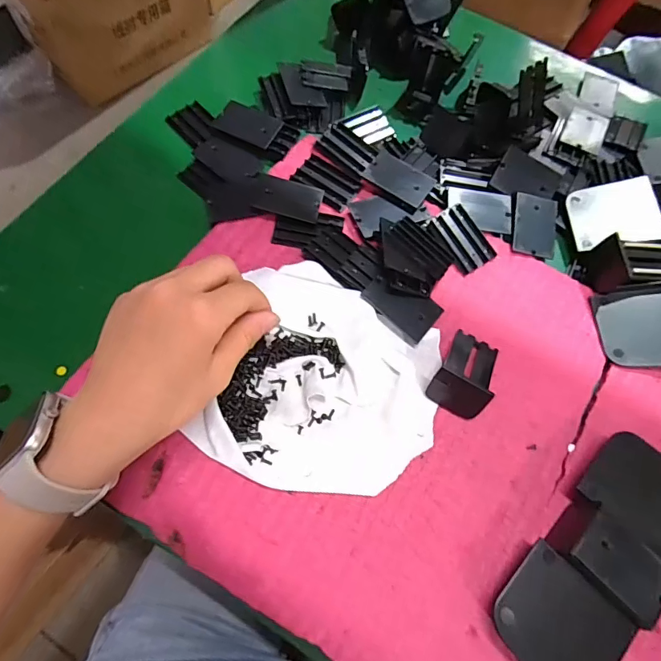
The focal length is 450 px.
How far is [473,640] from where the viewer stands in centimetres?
27.0

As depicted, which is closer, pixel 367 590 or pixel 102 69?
pixel 367 590

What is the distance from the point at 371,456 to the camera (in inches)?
12.03

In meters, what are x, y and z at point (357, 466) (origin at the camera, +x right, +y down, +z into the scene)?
(0.018, 0.091, 0.303)

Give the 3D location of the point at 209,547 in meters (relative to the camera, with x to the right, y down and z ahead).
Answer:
(-0.075, 0.135, 0.281)

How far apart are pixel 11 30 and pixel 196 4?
54.9 cm

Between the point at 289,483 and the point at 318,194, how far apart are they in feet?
0.74

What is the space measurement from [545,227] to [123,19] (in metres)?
1.39

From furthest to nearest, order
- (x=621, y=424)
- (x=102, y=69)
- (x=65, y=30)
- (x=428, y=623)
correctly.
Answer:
1. (x=102, y=69)
2. (x=65, y=30)
3. (x=621, y=424)
4. (x=428, y=623)

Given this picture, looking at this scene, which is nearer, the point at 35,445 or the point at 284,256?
the point at 35,445

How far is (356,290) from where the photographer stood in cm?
34.0

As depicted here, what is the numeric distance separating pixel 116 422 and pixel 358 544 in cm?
16.5

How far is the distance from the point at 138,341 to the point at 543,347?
28.5 cm

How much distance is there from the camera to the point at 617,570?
263 mm

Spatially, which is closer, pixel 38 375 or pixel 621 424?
pixel 621 424

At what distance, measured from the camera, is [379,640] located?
0.27 meters

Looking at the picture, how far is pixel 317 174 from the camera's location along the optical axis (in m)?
0.39

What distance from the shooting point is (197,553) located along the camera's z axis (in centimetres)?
27.9

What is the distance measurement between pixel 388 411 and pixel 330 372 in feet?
0.16

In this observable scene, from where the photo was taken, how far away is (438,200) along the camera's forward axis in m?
0.39

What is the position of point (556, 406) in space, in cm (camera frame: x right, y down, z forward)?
(16.4, 5.5, 32.7)

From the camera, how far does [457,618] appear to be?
0.27 metres

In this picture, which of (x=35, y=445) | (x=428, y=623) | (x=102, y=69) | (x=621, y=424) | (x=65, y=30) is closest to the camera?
(x=35, y=445)
